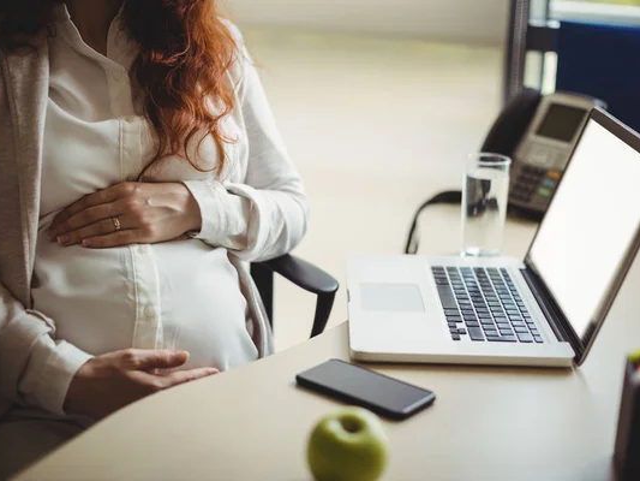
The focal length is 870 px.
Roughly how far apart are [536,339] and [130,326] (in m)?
0.63

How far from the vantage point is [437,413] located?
1054mm

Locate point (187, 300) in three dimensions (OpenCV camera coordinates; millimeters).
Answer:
(-215, 97, 1418)

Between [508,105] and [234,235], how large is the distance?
0.82 metres

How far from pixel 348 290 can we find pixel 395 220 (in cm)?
228

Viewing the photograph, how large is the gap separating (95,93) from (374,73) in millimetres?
4895

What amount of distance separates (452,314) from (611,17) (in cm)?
168

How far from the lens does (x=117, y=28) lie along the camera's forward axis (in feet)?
5.02

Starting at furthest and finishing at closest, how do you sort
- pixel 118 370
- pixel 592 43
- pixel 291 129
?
pixel 291 129 > pixel 592 43 > pixel 118 370

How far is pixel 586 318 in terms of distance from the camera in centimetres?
117

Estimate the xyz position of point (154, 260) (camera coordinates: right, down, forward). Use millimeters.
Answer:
(-271, 32, 1423)

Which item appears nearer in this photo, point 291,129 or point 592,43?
point 592,43

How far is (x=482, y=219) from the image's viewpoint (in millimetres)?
1631

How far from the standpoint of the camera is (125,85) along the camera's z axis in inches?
59.1

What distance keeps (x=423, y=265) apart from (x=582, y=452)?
1.91ft

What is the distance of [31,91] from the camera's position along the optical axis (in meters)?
1.40

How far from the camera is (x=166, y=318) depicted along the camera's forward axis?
1397mm

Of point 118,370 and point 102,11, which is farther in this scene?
point 102,11

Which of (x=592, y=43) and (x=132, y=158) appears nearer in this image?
(x=132, y=158)

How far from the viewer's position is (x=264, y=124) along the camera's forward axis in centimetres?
165

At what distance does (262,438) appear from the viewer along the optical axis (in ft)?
3.25

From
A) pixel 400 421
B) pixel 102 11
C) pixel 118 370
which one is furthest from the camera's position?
pixel 102 11

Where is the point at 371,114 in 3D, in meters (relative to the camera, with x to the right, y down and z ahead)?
(0.31, -0.76, 5.26)
